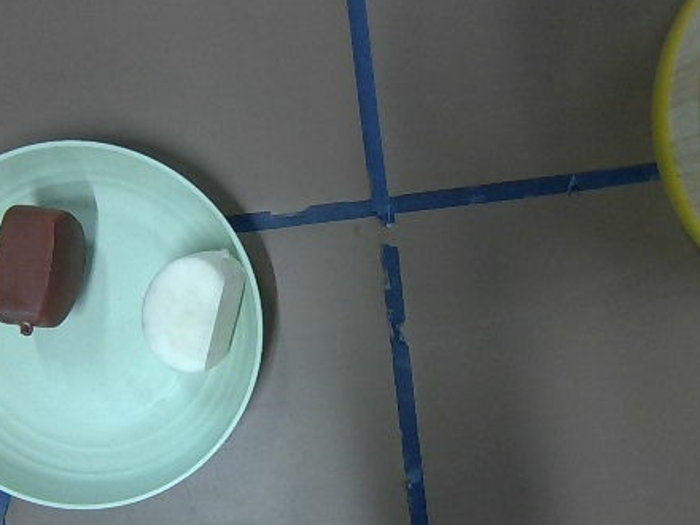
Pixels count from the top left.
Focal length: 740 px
How far from the camera would you say the surface at x=301, y=50 is?
416 millimetres.
Depth estimate for the surface at x=342, y=451, please.
423 millimetres.
Can you tell how far the surface at x=231, y=264 is from the camera?
393 millimetres.
Estimate the camera's range to the surface at x=72, y=457.
412 millimetres.
Camera-to-surface at x=377, y=207 range?
420 millimetres.
Could you estimate how far the surface at x=665, y=207 is from the camera?
423 millimetres.
Please estimate how far the surface at x=681, y=299 lies from the surface at x=231, y=264.
253 millimetres.
What depth would a depth sensor at the camera report for the surface at x=681, y=299?
425 millimetres.
